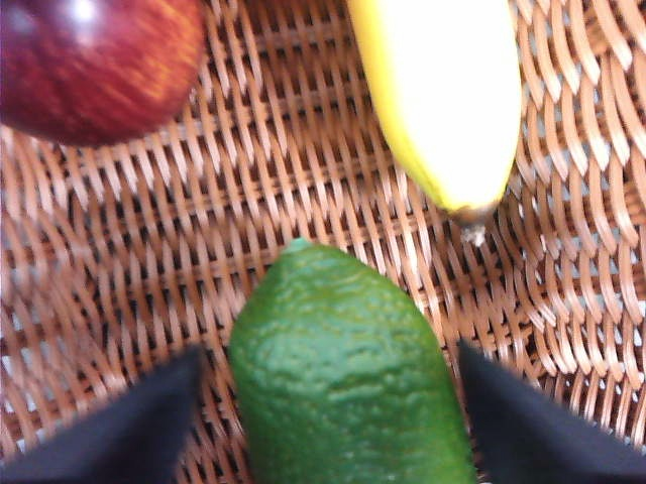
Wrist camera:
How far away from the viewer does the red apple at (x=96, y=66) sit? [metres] about 0.097 metres
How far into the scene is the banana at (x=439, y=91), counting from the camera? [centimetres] about 10.9 centimetres
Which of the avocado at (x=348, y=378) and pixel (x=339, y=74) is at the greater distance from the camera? pixel (x=339, y=74)
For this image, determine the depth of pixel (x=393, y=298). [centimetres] about 10.3 centimetres
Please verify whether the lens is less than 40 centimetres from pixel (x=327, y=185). yes
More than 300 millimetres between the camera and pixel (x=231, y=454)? no
